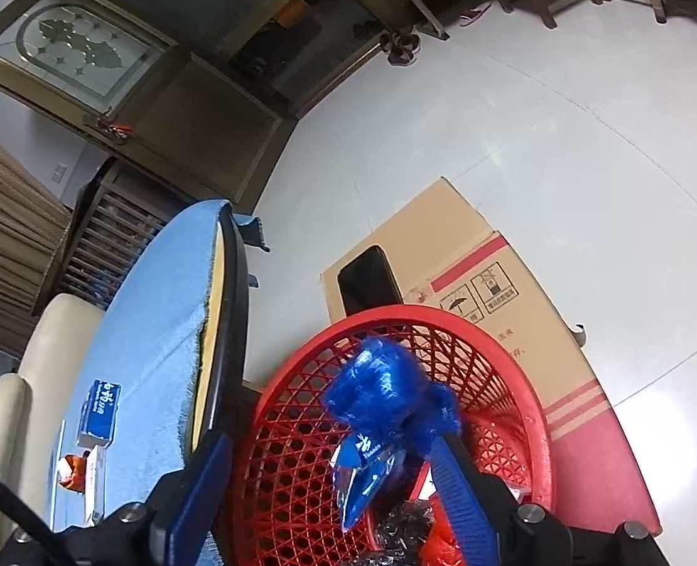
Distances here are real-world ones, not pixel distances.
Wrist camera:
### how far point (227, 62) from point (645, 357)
8.5 ft

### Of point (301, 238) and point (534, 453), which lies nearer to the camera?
point (534, 453)

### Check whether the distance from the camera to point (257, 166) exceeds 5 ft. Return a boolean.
true

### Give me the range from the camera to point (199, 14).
6.3 ft

